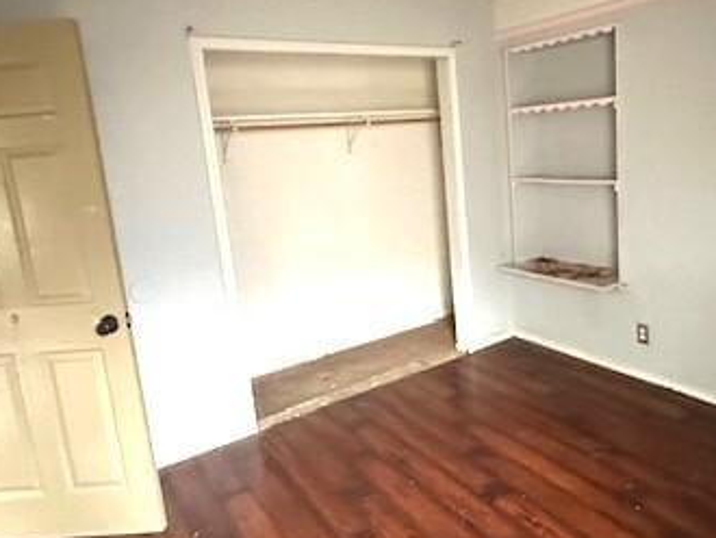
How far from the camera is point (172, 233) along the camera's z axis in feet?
9.41

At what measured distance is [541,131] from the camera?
11.7ft

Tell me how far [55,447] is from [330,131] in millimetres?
2397

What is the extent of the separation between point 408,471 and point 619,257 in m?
1.70

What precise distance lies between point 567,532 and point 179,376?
6.35 ft

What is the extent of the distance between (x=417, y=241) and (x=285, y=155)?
127cm

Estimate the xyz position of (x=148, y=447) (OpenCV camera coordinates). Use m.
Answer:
(-0.82, 0.72, 2.48)

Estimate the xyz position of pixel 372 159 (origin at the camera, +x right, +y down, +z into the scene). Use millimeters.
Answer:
(130, -811, 4085)

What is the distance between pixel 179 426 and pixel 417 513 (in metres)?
1.33

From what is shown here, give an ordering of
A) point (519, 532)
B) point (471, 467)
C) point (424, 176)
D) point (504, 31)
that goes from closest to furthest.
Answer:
point (519, 532) < point (471, 467) < point (504, 31) < point (424, 176)

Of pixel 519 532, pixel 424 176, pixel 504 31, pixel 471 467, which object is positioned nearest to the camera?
pixel 519 532

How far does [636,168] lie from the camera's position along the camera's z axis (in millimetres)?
2882

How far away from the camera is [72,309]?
7.78 feet

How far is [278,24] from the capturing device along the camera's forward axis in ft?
9.55

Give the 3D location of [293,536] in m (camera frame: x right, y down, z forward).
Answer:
(-0.23, 1.05, 2.35)

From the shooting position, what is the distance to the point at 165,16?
8.82 ft

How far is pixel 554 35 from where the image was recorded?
319 cm

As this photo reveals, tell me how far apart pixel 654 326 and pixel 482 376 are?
3.52ft

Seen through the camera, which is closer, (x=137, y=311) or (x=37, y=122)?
(x=37, y=122)

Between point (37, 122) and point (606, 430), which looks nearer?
point (37, 122)

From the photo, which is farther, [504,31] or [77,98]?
[504,31]

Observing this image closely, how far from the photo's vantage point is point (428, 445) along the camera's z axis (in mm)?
2825

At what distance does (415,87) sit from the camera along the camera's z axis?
13.4 ft
